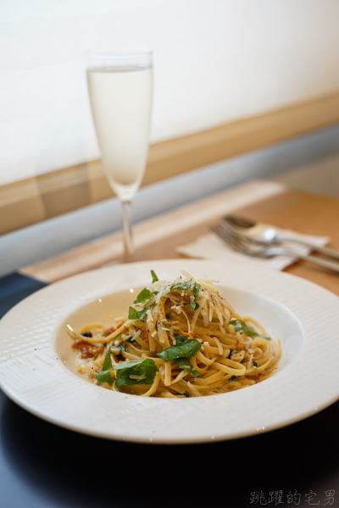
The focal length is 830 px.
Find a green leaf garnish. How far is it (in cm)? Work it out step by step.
Pixel: (136, 372)
Edge pixels: (116, 376), (158, 368)
Apparent span = √((158 - 116)² + (376 - 368)²) = 43 px
Actual span ≈ 3.1 cm
Distance = focal length × actual span / apparent span = 830 × 3.1 / 43 = 59.8 cm
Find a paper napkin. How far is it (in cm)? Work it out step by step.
Pixel: (229, 255)
Edge pixels: (176, 250), (329, 240)
Apparent span = √((329 - 176)² + (250 - 240)²) = 153 px
Actual span ≈ 15.6 cm
Distance = focal length × actual span / apparent span = 830 × 15.6 / 153 = 84.6 cm
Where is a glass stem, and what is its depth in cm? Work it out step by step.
Pixel: (127, 231)
Edge pixels: (125, 201), (129, 261)
Apparent span = √((129 - 125)² + (261 - 201)²) = 60 px
Actual span ≈ 5.9 cm
Distance = focal length × actual span / apparent span = 830 × 5.9 / 60 = 81.6 cm
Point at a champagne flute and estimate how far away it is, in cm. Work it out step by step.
Pixel: (121, 121)
Edge pixels: (118, 50), (130, 260)
Apparent span = √((130 - 118)² + (260 - 50)²) = 210 px
Actual span ≈ 18.9 cm
Distance = focal length × actual span / apparent span = 830 × 18.9 / 210 = 74.7 cm
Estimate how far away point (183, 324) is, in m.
0.646
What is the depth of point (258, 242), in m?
0.849
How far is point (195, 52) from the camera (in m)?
0.999
